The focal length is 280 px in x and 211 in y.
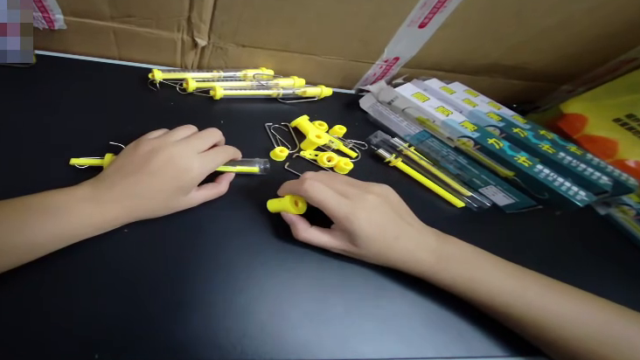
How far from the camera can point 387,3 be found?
1.059 ft

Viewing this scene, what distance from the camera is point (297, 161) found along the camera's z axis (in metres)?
0.322

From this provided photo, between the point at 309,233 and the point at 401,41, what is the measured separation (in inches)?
13.06

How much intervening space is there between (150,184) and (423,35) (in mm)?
393

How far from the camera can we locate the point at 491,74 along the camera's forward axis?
19.02 inches

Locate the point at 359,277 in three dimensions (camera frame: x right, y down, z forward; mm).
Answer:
(27, 106, 285)

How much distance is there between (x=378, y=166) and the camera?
1.230ft

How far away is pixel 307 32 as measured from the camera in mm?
334

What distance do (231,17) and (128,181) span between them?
0.275 m

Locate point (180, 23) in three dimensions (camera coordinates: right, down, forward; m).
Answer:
(-0.150, -0.239, 0.270)

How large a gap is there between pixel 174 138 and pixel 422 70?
1.246 ft

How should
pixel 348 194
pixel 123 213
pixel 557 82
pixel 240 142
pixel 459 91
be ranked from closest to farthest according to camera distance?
pixel 123 213 → pixel 348 194 → pixel 240 142 → pixel 459 91 → pixel 557 82

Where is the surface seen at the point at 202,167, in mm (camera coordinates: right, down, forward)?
(-89, -11, 212)

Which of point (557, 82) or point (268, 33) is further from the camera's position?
point (557, 82)

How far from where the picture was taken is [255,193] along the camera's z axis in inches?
10.45

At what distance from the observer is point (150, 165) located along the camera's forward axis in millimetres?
186

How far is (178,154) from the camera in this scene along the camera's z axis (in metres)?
0.194

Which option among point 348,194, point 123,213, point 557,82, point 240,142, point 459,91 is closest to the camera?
point 123,213

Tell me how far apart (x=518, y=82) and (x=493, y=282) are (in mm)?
412

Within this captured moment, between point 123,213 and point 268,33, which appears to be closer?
point 123,213

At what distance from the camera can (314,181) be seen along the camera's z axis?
23.7 centimetres

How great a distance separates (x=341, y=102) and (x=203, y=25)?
0.746 feet
